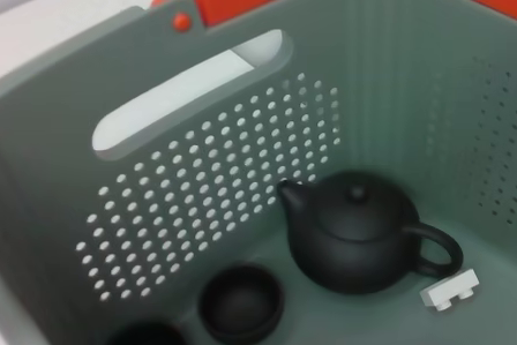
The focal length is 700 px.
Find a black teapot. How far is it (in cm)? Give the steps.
Pixel: (356, 230)
Edges: (359, 172), (384, 287)
Size in pixels = √((384 - 359)² + (287 - 172)²) = 118 px
True size ≈ 7.1 cm
Distance from the camera = focal length · true size / size in pixels = 700 · 7.1 / 118 = 42.1 cm
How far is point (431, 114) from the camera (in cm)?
41.6
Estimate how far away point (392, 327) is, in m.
0.413
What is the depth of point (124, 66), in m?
0.311
